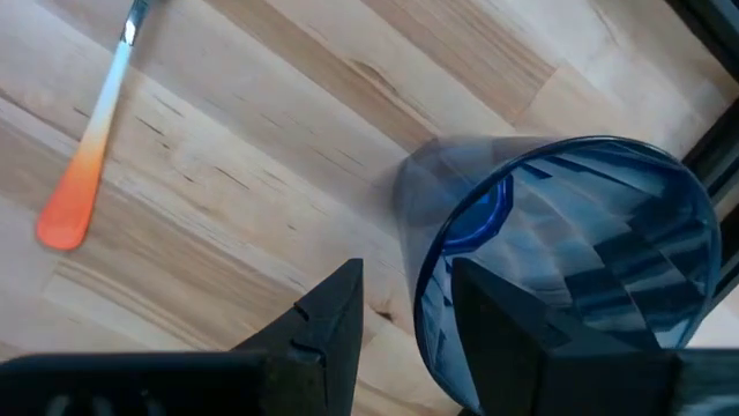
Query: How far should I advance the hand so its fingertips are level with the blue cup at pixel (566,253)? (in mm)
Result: 73 mm.
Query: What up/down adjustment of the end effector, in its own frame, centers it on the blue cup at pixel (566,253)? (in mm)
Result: Down by 32 mm.
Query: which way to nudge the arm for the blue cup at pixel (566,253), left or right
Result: Right.
